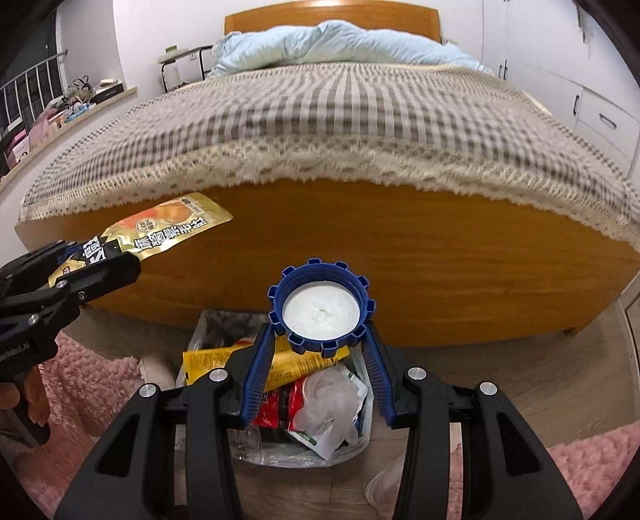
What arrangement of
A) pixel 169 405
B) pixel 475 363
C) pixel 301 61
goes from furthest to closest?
pixel 301 61
pixel 475 363
pixel 169 405

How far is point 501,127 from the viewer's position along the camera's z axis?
14.9cm

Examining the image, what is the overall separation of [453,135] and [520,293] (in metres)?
0.257

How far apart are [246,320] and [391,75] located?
530mm

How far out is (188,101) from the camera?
0.237m

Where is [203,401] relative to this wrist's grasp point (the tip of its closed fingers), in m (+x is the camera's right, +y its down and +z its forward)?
(-0.035, 0.004, -0.069)

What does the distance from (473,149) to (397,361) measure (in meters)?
0.171

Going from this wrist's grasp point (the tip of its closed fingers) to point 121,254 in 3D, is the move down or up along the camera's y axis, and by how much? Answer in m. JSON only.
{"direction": "up", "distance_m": 0.042}

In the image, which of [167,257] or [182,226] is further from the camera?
[167,257]

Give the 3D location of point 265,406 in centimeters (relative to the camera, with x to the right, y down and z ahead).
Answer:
(-6.4, 17.4, 26.2)

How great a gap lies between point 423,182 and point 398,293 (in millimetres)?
153

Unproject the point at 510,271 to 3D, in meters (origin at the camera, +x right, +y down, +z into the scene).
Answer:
(0.231, 0.007, 0.231)

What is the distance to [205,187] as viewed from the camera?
0.187 m

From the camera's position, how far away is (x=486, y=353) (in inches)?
17.24

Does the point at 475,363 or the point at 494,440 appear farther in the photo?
the point at 475,363

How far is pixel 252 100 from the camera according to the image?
17.1 cm

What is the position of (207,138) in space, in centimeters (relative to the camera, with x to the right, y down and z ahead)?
(-9.1, -10.4, 17.0)

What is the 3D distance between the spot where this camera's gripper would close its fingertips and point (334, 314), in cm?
1.5

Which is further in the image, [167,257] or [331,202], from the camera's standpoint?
[167,257]

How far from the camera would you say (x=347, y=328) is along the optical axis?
0.383 ft

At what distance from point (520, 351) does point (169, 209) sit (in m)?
0.704

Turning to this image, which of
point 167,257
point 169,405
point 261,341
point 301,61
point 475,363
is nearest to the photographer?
point 169,405

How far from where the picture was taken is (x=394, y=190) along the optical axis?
178 mm

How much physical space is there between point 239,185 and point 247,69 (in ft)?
4.293

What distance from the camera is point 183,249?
25.7 centimetres

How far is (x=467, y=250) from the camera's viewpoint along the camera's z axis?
0.709 ft

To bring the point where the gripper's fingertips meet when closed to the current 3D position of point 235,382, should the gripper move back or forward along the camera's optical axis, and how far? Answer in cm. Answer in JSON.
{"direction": "back", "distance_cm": 5.5}
